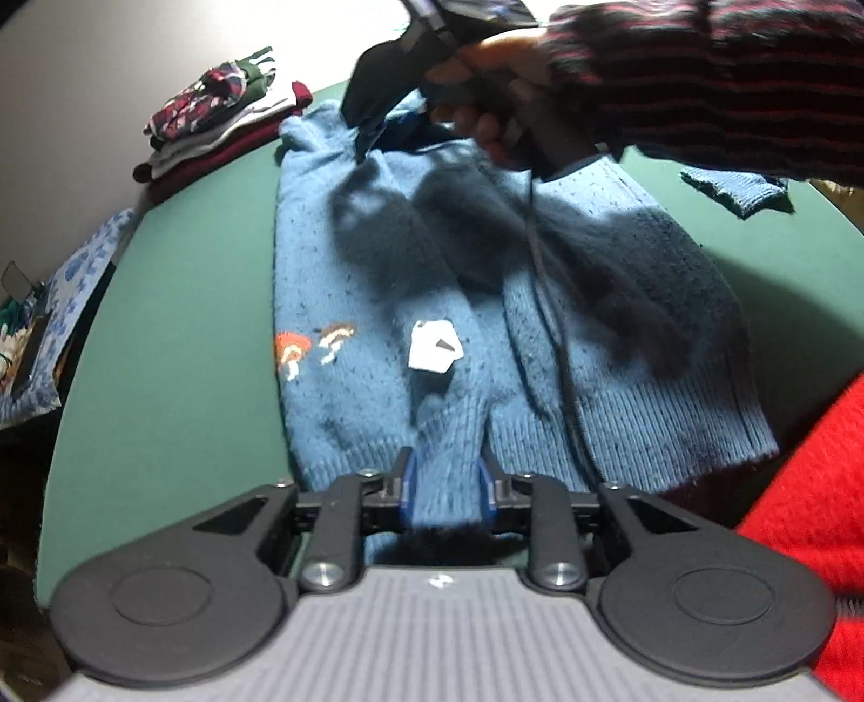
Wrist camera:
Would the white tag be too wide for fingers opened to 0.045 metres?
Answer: no
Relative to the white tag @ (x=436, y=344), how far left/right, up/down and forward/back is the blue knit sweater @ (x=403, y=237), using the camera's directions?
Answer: left 0.023 metres; up 0.072 metres; forward 0.063 metres
